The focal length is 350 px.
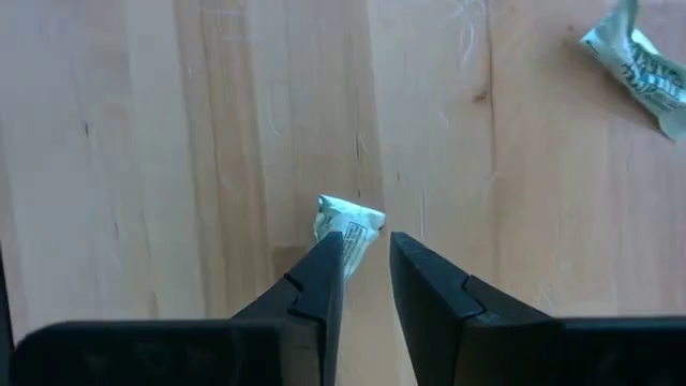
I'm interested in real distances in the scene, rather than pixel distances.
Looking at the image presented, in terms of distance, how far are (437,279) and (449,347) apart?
0.046 ft

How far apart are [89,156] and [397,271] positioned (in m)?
0.115

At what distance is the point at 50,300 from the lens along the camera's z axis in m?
0.126

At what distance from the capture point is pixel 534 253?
133 mm

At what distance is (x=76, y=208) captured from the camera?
0.125 m

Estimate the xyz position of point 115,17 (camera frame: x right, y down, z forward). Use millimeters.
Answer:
(-80, -62, 123)

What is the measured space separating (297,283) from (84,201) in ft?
0.331

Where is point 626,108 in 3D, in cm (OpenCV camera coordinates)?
(11.0, -3.2, 13.2)

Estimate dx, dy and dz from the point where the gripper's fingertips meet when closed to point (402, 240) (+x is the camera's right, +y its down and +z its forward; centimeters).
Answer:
(0.7, -0.5, -1.0)

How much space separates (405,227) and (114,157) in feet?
0.359

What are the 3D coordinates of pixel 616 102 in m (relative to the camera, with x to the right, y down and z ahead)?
(0.106, -0.034, 0.132)

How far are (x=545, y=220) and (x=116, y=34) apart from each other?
172 mm

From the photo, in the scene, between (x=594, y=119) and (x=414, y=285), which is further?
(x=594, y=119)

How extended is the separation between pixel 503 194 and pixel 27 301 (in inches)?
7.06

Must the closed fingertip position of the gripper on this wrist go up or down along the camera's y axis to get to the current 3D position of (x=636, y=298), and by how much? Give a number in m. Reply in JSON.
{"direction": "down", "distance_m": 0.023}

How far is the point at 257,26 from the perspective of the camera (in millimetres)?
126

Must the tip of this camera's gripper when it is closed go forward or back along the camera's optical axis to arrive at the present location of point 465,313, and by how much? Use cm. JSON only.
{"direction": "back", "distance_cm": 4.7}

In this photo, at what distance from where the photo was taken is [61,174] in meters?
0.124

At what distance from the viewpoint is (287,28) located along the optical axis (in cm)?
12.6

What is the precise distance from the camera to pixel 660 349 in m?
0.036

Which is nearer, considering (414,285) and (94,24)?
(414,285)

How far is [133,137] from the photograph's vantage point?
0.125 meters

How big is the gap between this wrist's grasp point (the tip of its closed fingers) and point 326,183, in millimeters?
33

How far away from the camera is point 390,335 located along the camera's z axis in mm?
131

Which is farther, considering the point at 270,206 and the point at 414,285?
the point at 270,206
